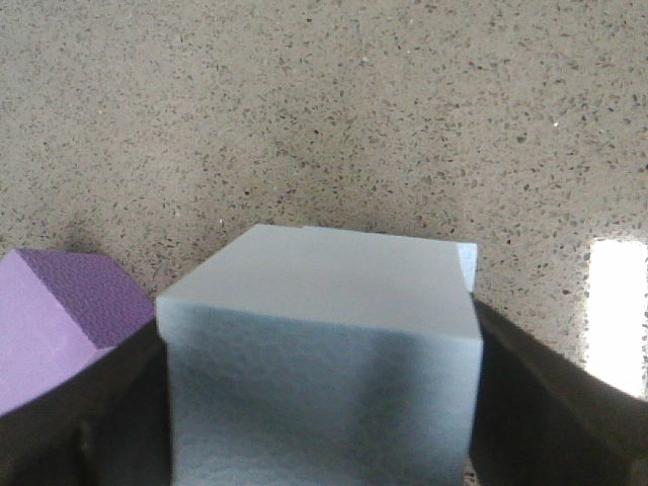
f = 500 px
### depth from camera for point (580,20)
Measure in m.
0.220 m

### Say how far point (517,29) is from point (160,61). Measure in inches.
7.2 in

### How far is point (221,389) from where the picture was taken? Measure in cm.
9.2 cm

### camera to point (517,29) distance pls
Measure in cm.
22.7 cm

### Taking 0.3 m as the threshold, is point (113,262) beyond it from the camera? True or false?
false

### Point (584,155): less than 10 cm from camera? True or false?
false

